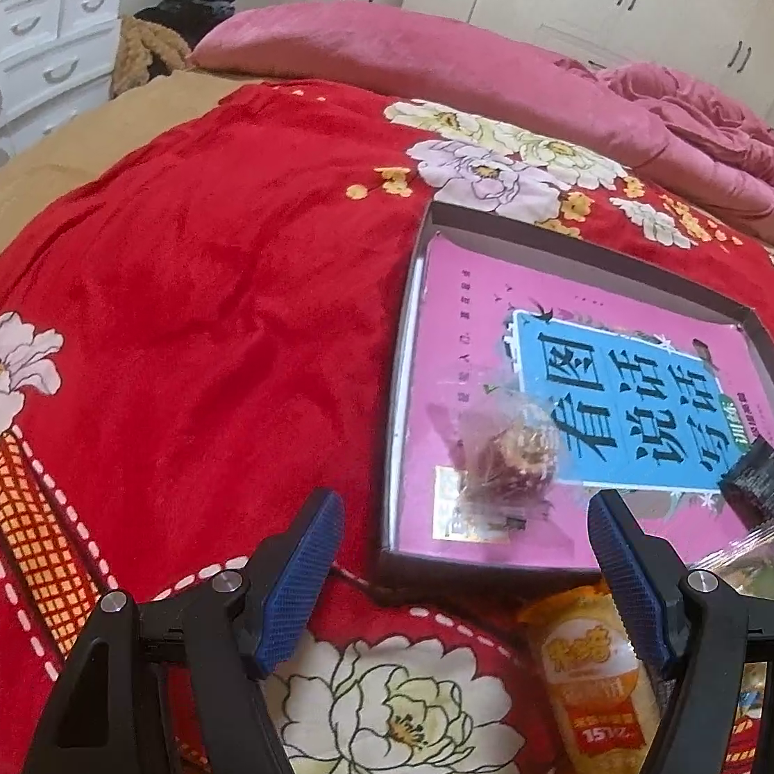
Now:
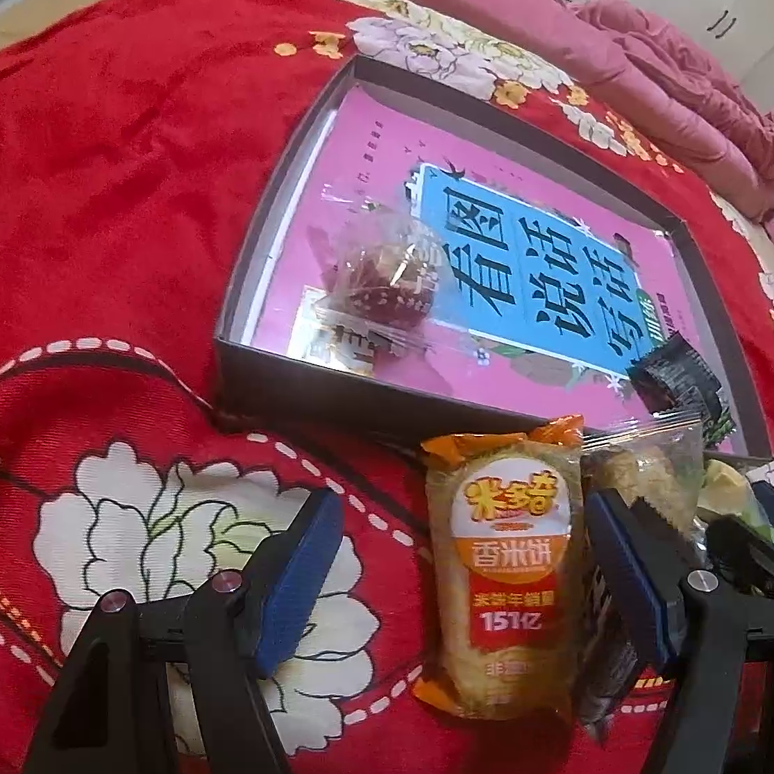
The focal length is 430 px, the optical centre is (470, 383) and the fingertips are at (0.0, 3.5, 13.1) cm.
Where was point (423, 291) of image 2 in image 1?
[547, 476]
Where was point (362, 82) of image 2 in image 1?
[442, 228]
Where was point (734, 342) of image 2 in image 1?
out of view
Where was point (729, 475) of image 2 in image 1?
out of view
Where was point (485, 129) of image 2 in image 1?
[563, 259]
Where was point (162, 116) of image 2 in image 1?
[255, 286]
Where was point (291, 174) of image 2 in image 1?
[402, 355]
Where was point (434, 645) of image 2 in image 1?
[562, 752]
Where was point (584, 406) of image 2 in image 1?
[682, 532]
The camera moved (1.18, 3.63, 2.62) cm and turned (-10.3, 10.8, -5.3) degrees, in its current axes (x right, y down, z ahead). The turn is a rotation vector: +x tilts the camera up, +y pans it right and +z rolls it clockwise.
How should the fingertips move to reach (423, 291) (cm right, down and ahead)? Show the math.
In image 1: (547, 476)
Lens distortion: small
Without the rotation = (547, 476) rotated by (10.3, -10.8, 5.3) degrees = (459, 399)
Disparity in y = 399 - 291 = 108 px
Pixels from centre = 399 - 383 = 16 px
Depth = (focal length × move down - pixels from centre × move ahead) / disparity = (430 × 3.63 - 16 × 2.62) / 108 = (1560.9 - 41.92) / 108 = 1518.98 / 108 = 14.1 cm
Right of the camera = (x - centre x) × depth / focal length = (423 - 470) × 14.1 / 430 = -1.5 cm
Down from the camera = (y - centre y) × depth / focal length = (291 - 383) × 14.1 / 430 = -3.0 cm
Offset = (right, down, depth) - fingertips = (-1.5, -3.0, 14.1) - (0.0, 3.5, 13.1) = (-1.5, -6.5, 1.0) cm
Between the fingers? no
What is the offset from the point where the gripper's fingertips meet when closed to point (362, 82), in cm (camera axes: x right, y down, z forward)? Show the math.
In image 1: (442, 228)
Lens distortion: too large to triangulate
Estimated depth ≈ 21.9 cm
Right of the camera ≈ -6.9 cm
Down from the camera ≈ -19.3 cm
Offset = (right, down, depth) - fingertips = (-6.9, -19.3, 21.9) - (0.0, 3.5, 13.1) = (-6.9, -22.8, 8.8) cm
Between the fingers? no
